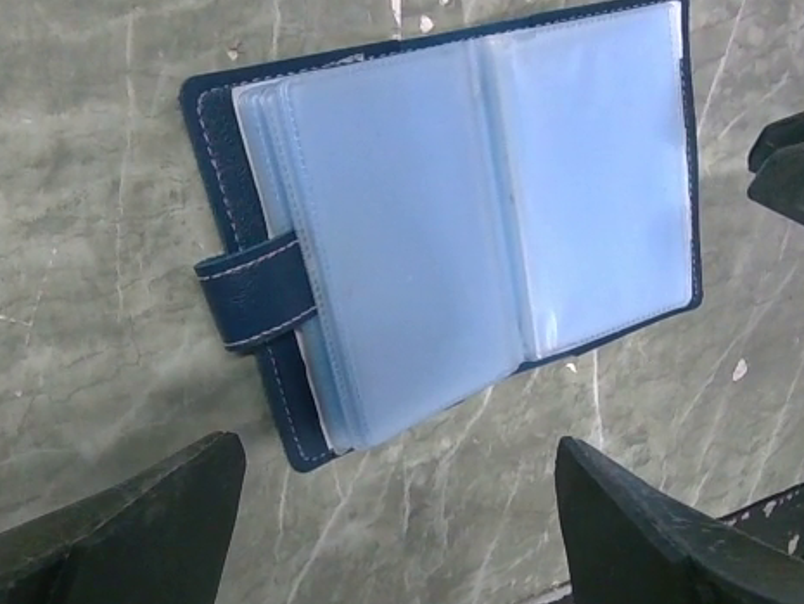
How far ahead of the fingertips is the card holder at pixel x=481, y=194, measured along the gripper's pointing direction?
7.5 centimeters forward.
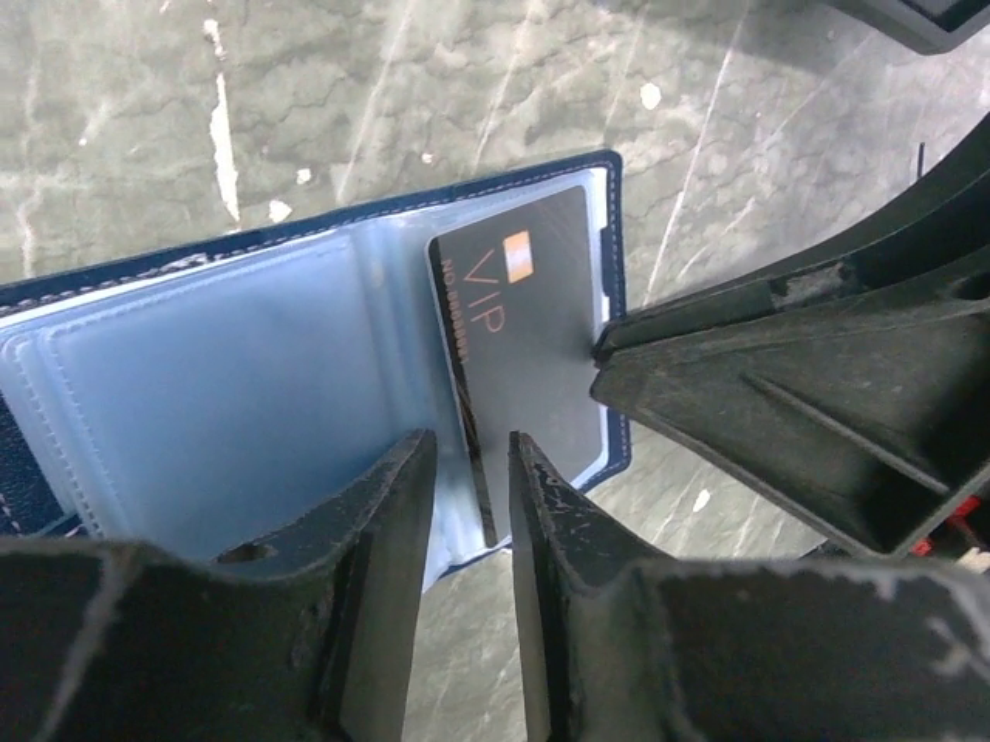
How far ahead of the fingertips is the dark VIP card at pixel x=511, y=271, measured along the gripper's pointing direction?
3.3 centimeters forward.
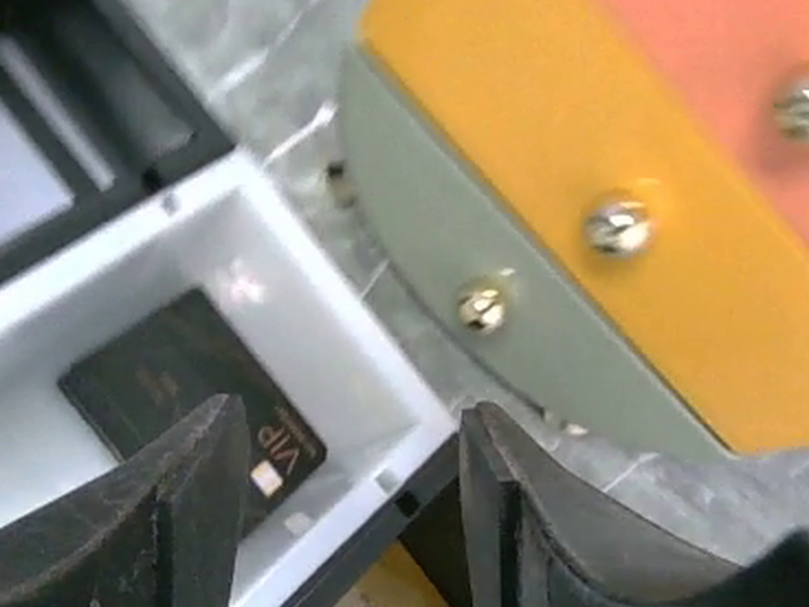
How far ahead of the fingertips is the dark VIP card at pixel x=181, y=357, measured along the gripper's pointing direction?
11.4 centimeters forward.
